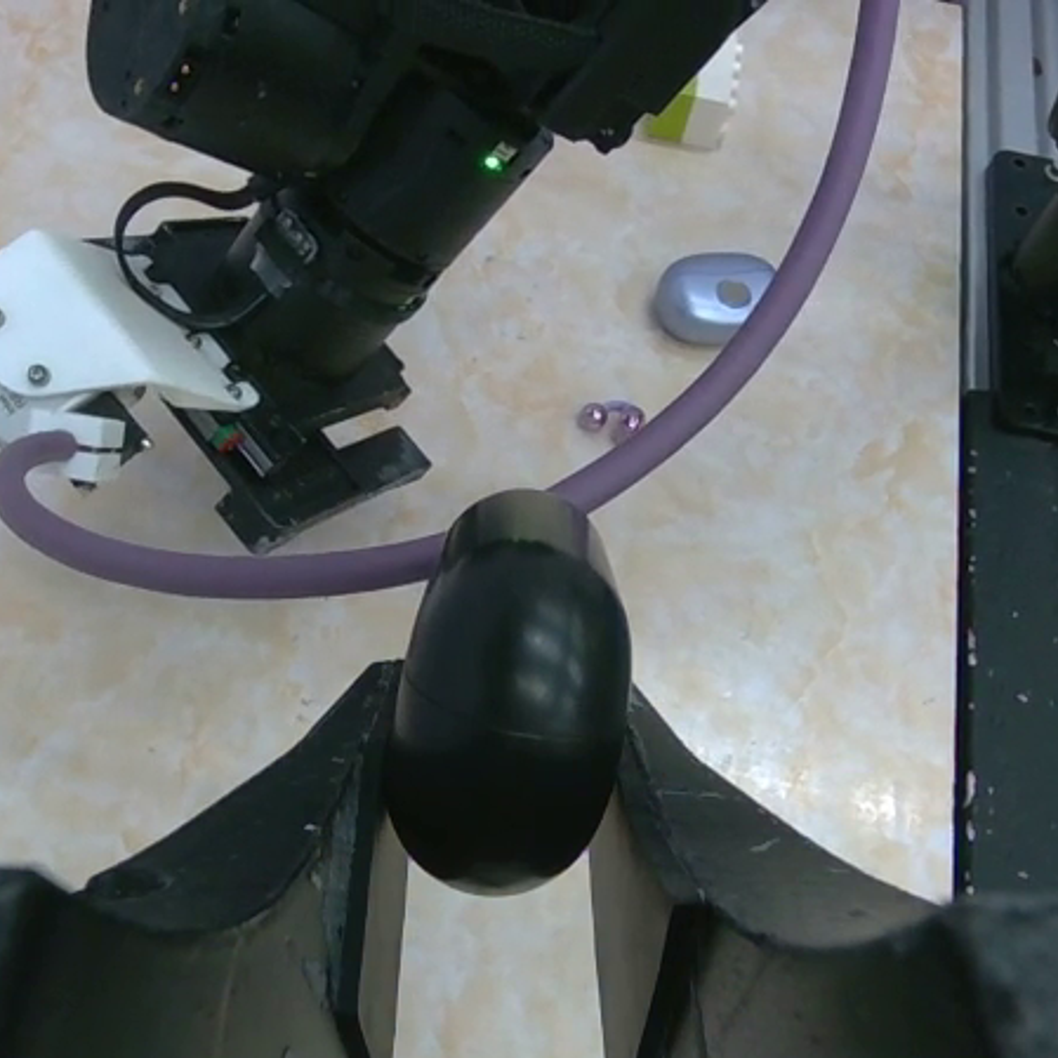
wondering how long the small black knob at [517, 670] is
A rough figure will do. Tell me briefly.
Probably 5 cm.
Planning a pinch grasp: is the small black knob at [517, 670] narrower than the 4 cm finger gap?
Yes
